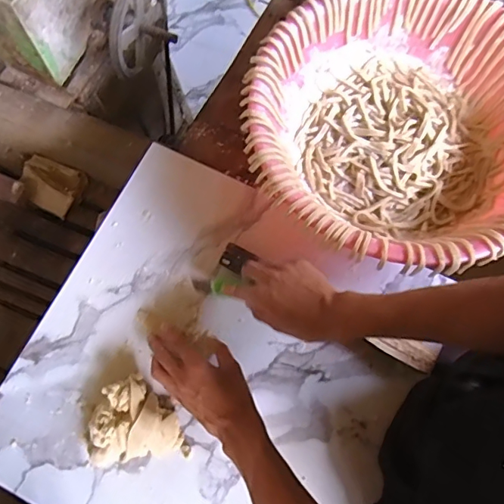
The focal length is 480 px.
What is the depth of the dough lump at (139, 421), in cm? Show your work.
Edge pixels: (87, 449), (190, 449)
Real span ≈ 12.6 cm
Span in the image = 190 - 87 = 103 px
Distance = focal length × real span / span in the image = 480 × 12.6 / 103 = 58.7 cm
